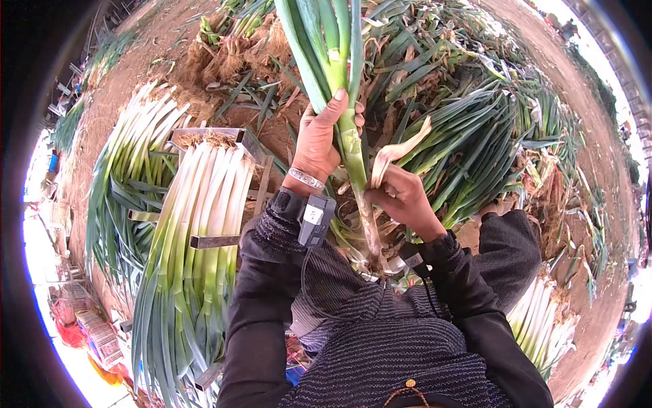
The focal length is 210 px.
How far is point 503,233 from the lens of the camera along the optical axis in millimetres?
497

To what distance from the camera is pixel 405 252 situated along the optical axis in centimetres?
33.4

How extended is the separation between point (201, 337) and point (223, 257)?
0.806ft

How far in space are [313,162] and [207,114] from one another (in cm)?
81.0

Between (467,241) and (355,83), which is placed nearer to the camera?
(355,83)

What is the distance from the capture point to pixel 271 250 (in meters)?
0.28

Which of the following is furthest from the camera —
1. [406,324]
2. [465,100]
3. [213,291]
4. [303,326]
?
[465,100]

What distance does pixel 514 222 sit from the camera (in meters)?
0.50

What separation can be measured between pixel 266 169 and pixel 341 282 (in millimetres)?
412

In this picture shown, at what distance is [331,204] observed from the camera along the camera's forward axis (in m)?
0.27

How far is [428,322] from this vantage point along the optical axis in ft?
0.87

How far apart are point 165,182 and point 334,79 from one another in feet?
3.03

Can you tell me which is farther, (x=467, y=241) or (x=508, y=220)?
(x=467, y=241)

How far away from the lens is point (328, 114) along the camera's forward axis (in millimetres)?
255

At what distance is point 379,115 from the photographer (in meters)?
0.79

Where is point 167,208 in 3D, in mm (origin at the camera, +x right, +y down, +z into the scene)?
(-522, -6, 449)

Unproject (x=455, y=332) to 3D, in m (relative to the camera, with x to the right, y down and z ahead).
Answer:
(0.165, 0.183, 0.244)

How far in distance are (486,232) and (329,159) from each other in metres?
0.59

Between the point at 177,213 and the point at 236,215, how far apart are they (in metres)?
0.18

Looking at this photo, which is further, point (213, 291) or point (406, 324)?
point (213, 291)

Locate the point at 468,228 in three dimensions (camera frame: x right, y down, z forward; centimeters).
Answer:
(51.8, 7.6, 76.7)

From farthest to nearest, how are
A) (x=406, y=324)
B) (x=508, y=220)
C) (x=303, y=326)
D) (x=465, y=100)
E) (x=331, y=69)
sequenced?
(x=465, y=100)
(x=508, y=220)
(x=303, y=326)
(x=406, y=324)
(x=331, y=69)

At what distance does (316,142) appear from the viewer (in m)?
0.27
